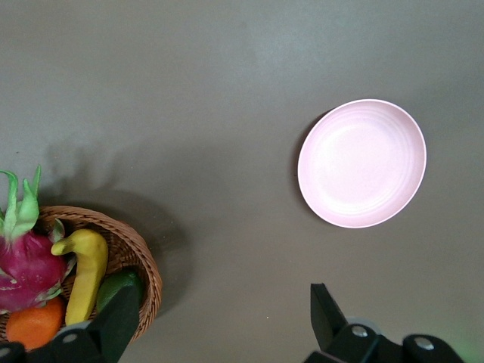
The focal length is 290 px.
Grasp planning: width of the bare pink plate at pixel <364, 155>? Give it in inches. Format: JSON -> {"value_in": 7.7}
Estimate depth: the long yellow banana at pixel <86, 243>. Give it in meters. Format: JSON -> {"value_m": 0.386}
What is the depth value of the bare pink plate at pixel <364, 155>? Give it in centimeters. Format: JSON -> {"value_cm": 45.1}
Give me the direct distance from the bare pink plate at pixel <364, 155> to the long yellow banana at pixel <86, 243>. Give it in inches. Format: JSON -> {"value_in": 16.5}
